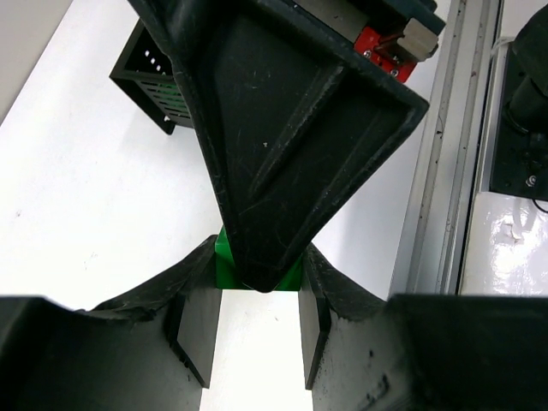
How far does the camera sit from the spot at pixel 495,263? 33.7 centimetres
what depth is the spot at pixel 328,79 at 8.8 centimetres
What depth does the camera see the spot at pixel 366,229 at? 38.4 centimetres
How far into the scene is the spot at pixel 126,317, counting from the camera? 5.9 centimetres
Tell me if the spot at pixel 98,283 is beyond 70 centimetres from the camera. Reply YES or NO. NO
How much distance lies between the spot at pixel 126,317 and the spot at pixel 366,229, point to point? 35.0 centimetres
Is the spot at pixel 169,378 more than 20 centimetres from where the picture was taken? Reply YES or NO. NO
